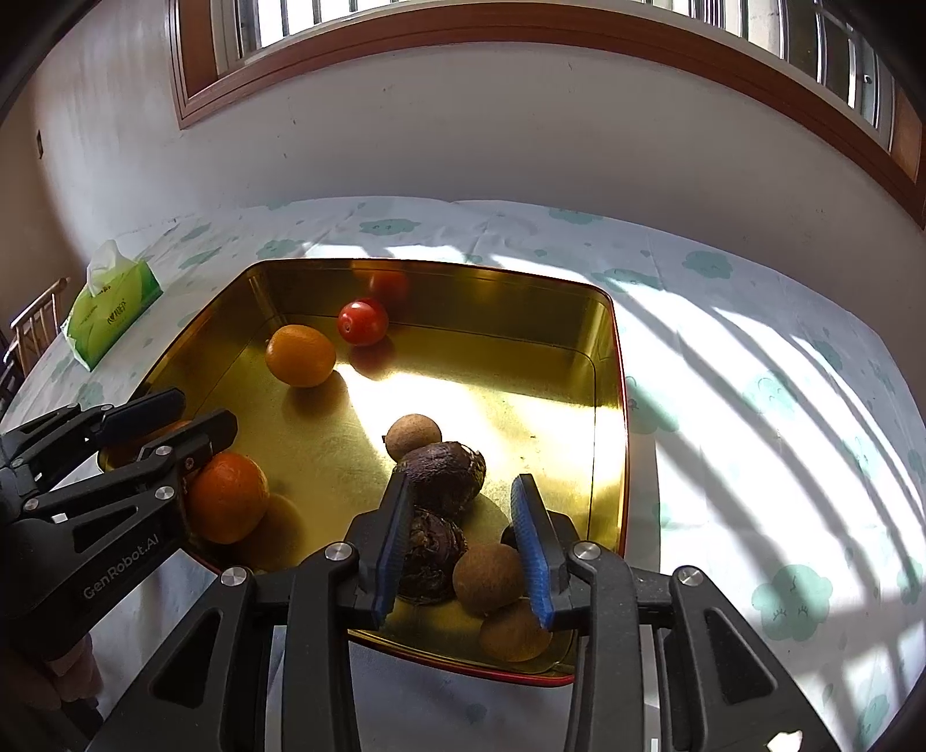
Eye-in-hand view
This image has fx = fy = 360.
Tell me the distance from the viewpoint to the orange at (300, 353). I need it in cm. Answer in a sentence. The distance from the camera to the orange at (300, 353) is 17.4 centimeters.
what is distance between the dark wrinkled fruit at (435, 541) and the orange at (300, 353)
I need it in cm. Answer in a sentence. Measured in 3D, the distance from the dark wrinkled fruit at (435, 541) to the orange at (300, 353) is 12.0 centimeters.
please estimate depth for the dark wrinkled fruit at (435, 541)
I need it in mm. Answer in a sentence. The estimated depth of the dark wrinkled fruit at (435, 541) from the camera is 116 millimeters.
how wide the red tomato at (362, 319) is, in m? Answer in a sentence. The red tomato at (362, 319) has a width of 0.030 meters.
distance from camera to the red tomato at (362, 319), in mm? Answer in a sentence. From the lens, the red tomato at (362, 319) is about 197 millimeters away.
